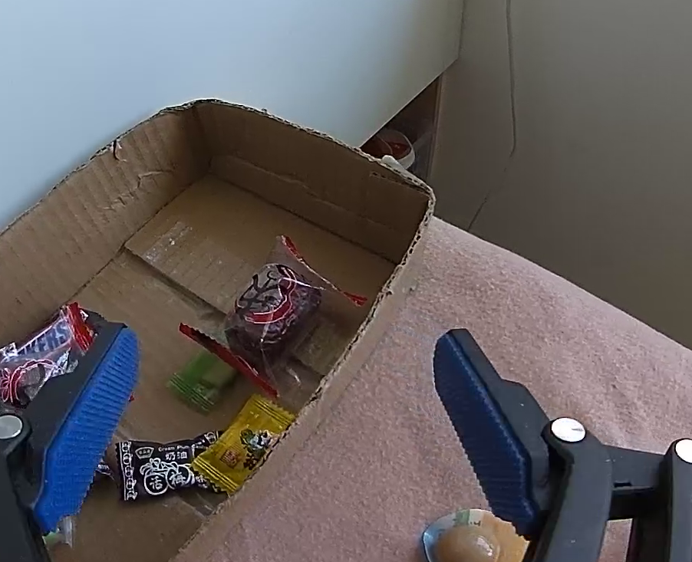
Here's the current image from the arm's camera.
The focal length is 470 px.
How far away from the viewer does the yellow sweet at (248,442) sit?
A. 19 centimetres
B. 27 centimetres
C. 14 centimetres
A. 19 centimetres
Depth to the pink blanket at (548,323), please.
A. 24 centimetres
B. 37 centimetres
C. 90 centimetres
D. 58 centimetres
A. 24 centimetres
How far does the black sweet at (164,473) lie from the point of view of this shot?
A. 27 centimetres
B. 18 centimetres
B. 18 centimetres
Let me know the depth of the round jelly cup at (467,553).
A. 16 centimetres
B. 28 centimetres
A. 16 centimetres
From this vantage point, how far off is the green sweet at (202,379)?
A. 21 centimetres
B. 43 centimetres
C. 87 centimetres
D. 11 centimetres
A. 21 centimetres
